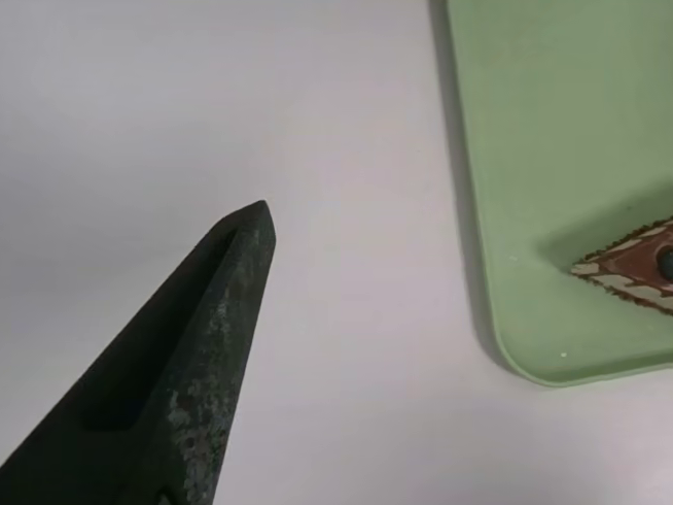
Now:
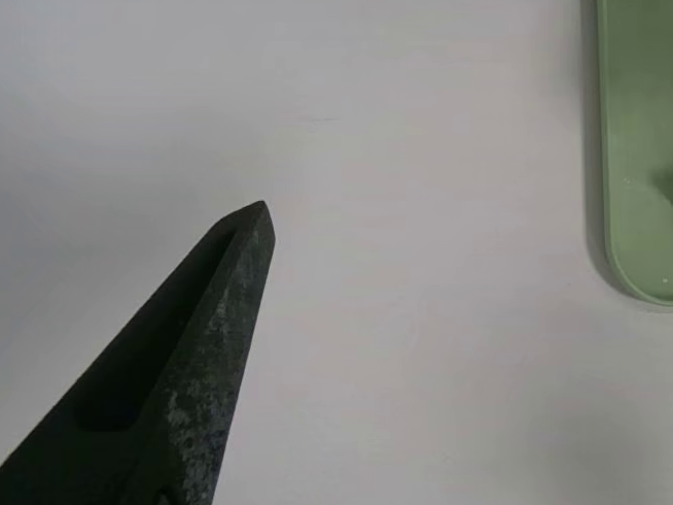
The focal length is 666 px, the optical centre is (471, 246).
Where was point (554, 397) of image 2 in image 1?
[455, 500]
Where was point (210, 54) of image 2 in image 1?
[34, 198]
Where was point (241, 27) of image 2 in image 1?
[64, 162]
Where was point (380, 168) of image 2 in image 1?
hidden
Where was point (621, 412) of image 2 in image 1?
[529, 503]
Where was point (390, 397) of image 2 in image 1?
out of view
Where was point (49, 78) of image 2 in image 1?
out of view
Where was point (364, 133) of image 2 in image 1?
hidden
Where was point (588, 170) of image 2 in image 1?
[465, 251]
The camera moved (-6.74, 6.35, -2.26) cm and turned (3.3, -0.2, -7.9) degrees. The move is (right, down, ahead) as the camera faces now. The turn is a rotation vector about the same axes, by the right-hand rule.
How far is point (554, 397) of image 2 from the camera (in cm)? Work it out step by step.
Match in image 1: (455, 500)
Lens distortion: small
With the camera's turn undone = (455, 500) rotated by (-3.3, 0.2, 7.9) degrees = (419, 540)
Parallax in y = 540 − 397 = 143 px
Pixels from centre = 540 − 246 = 294 px
Depth = (focal length × move down − pixels from centre × move ahead) ÷ parallax = (666 × 6.35 − 294 × (-2.26)) ÷ 143 = (4229.1 − (-664.44)) ÷ 143 = 4893.54 ÷ 143 = 34.2 cm
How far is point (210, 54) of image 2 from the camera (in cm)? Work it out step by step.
Match in image 1: (34, 198)
Lens distortion: small
With the camera's turn undone = (34, 198) rotated by (-3.3, 0.2, 7.9) degrees = (48, 177)
Parallax in x = 48 − 210 = -162 px
Pixels from centre = 48 − 471 = -423 px
Depth = (focal length × move right − pixels from centre × move ahead) ÷ parallax = (666 × (-6.74) − (-423) × (-2.26)) ÷ (-162) = (-4488.84 − 955.98) ÷ (-162) = -5444.82 ÷ (-162) = 33.6 cm
